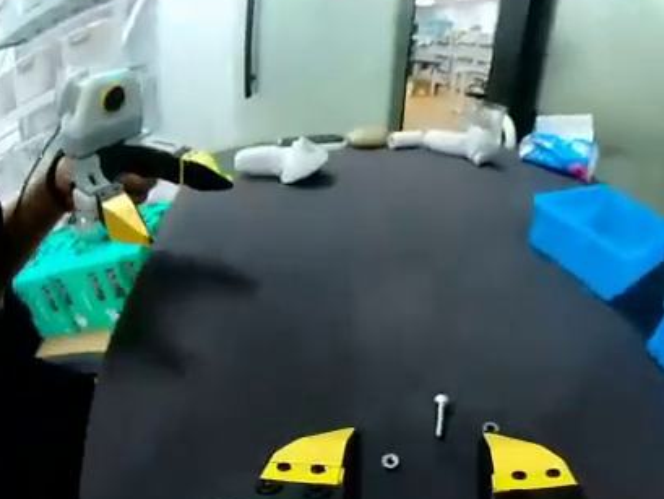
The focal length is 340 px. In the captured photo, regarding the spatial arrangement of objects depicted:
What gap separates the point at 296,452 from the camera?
8.7 cm

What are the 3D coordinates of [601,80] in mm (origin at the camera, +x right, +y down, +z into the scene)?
(473, -339, 441)

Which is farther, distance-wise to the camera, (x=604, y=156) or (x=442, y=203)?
(x=604, y=156)

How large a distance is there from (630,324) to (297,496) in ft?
0.95

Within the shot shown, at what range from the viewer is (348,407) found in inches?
7.09

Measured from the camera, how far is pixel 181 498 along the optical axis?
135mm

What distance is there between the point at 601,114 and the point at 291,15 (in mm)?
1398

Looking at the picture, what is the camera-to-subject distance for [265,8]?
1.31 metres

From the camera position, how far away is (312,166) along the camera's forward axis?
425 millimetres

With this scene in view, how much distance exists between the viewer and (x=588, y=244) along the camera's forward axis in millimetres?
234

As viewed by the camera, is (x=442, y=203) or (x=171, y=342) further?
(x=442, y=203)

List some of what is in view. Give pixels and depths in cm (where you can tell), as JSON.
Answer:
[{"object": "bins", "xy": [601, 236]}, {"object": "screw", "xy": [442, 405], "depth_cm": 16.8}]

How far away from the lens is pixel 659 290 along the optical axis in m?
0.23

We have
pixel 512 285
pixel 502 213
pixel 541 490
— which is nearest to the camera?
pixel 541 490

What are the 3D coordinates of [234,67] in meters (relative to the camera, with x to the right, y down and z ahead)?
(-0.522, -0.865, 1.463)

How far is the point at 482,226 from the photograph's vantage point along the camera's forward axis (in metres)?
0.34

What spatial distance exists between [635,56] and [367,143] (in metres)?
0.51

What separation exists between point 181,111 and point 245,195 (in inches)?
58.66
